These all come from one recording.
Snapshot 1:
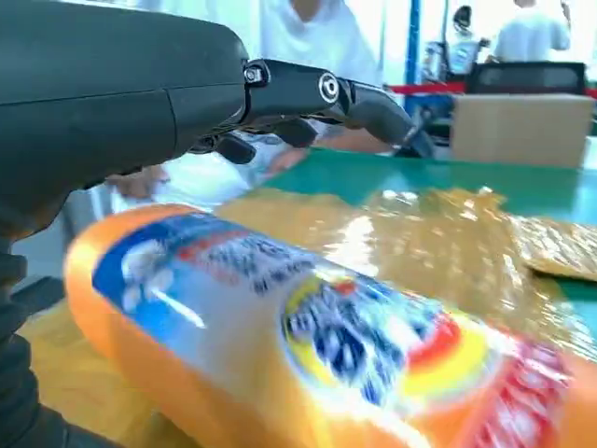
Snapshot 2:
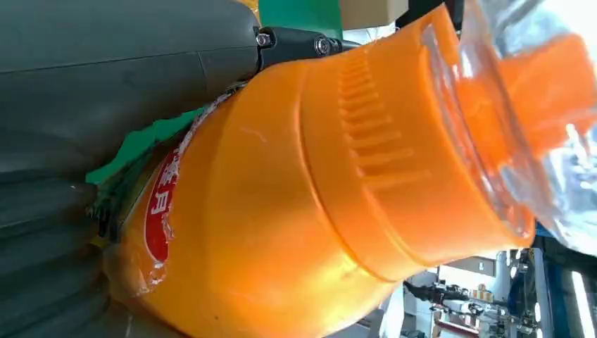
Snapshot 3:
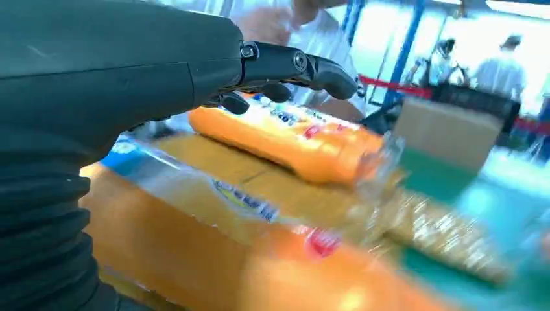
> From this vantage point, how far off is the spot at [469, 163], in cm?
Roughly 63.3 cm
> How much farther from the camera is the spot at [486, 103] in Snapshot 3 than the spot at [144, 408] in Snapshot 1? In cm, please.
146.7 cm
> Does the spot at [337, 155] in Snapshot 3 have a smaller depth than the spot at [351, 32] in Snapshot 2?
Yes
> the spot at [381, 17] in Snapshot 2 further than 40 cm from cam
Yes
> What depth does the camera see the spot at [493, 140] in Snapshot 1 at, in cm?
Roughly 69.7 cm
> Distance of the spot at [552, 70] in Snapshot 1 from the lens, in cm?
Roughly 172.1 cm
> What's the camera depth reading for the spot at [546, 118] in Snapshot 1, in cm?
Roughly 66.3 cm
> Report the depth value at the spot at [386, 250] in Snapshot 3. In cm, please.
Roughly 27.3 cm
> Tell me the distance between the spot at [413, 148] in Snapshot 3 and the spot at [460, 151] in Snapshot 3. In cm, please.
Roughly 9.7 cm
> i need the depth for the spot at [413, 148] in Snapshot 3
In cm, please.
Roughly 68.5 cm
